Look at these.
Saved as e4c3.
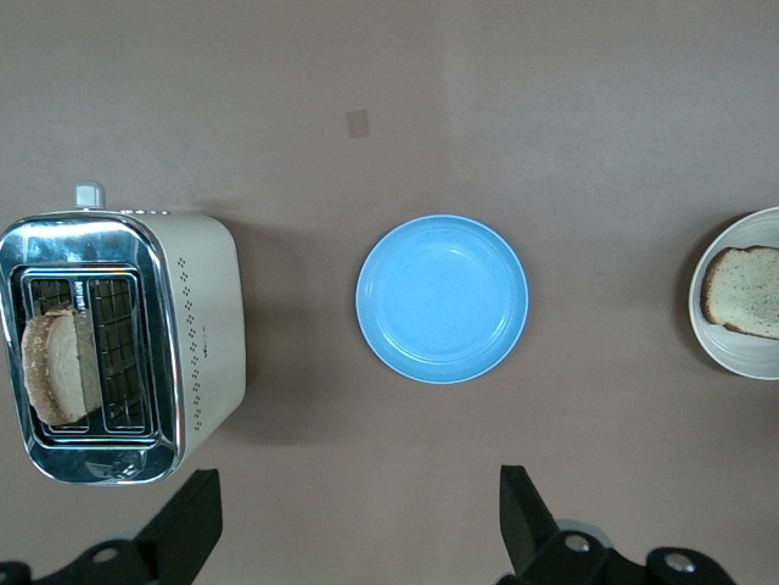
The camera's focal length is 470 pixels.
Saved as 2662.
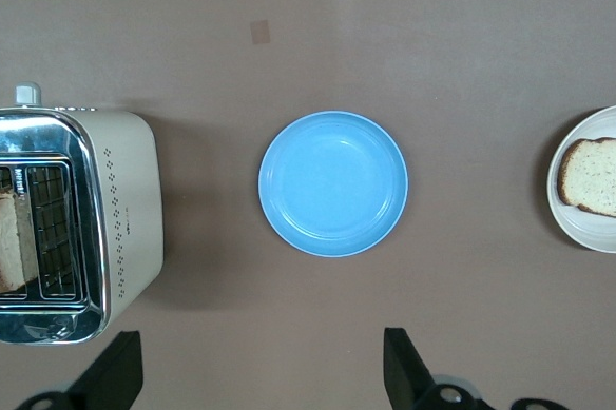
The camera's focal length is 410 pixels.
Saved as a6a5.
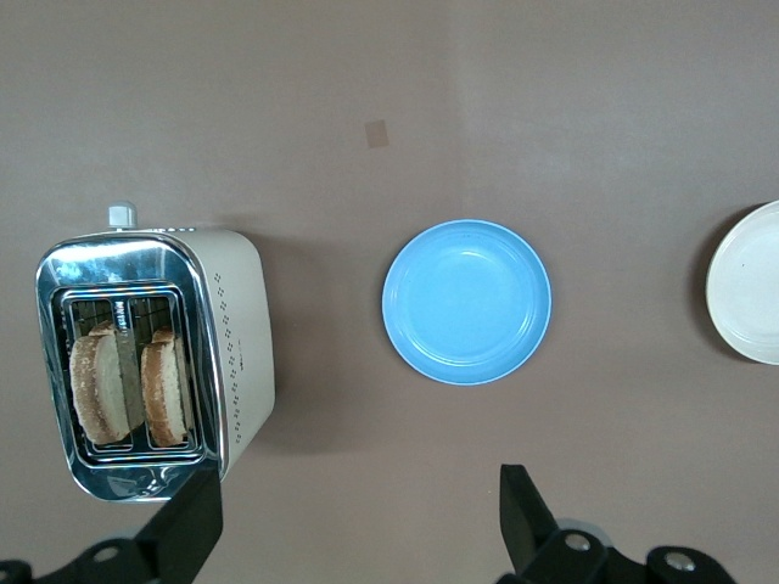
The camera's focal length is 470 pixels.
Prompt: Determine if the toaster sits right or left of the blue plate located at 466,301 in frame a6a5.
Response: left

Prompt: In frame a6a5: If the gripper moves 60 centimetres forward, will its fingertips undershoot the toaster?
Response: no

